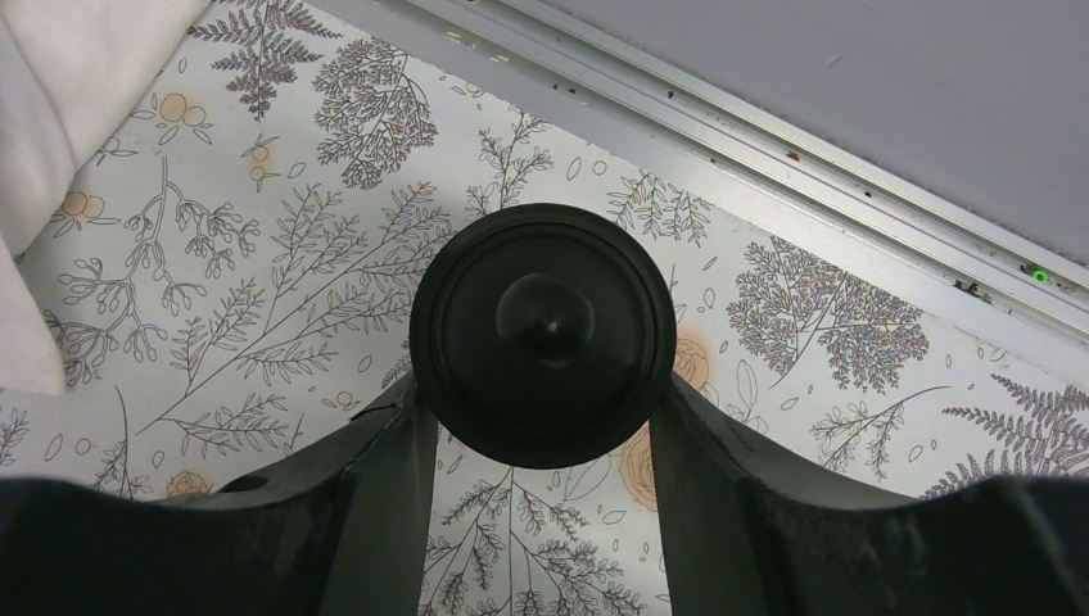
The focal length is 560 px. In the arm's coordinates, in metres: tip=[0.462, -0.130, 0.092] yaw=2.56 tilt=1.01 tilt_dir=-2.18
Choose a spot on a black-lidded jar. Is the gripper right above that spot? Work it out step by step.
Black-lidded jar: pixel (543, 326)
Spot straight below the gripper: (546, 382)
Offset right in the image ≈ -0.002 m
Offset up in the image ≈ 0.010 m
Image right, in the arm's axes = (cos(yaw), sin(yaw)) = (cos(2.56), sin(2.56)) = (-0.836, 0.549)
Image up, in the arm's axes = (-sin(yaw), cos(yaw)) = (-0.549, -0.836)
Move = offset right × image right + offset up × image up = -0.002 × (-0.836, 0.549) + 0.010 × (-0.549, -0.836) = (-0.004, -0.009) m
Goal = tip + move = (0.462, -0.130) + (-0.004, -0.009) = (0.458, -0.139) m
Distance to move = √((-0.004)² + (-0.009)²) = 0.010 m
Lined up (within 0.02 m)? 0.010 < 0.02, so yes
